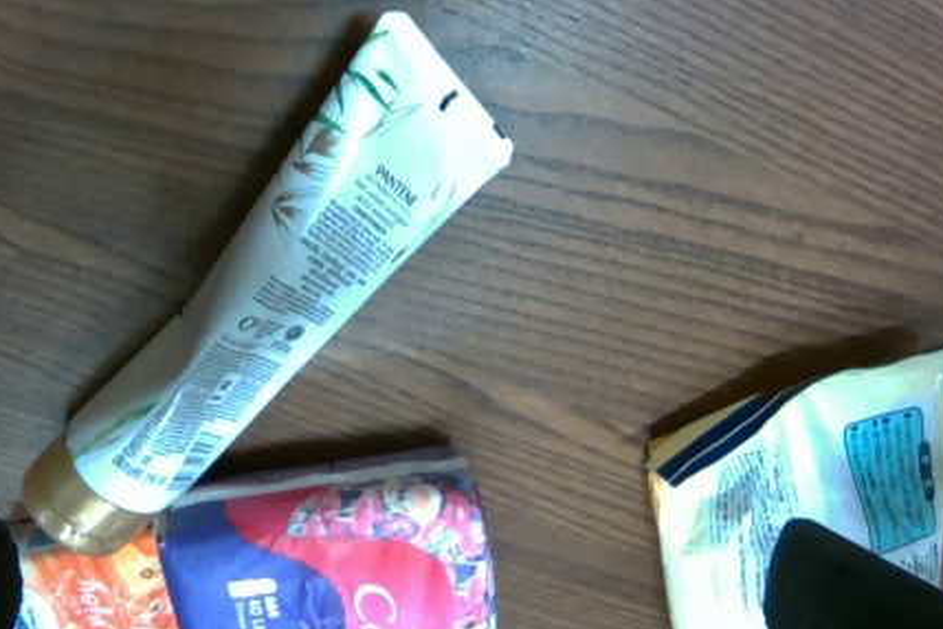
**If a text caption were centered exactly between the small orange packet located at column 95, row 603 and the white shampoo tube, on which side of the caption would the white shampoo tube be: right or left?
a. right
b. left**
a.

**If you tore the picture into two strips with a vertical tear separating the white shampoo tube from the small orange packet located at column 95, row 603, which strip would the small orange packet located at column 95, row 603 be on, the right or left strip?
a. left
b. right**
a.

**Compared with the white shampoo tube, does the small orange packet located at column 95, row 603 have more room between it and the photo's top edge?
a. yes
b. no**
a.

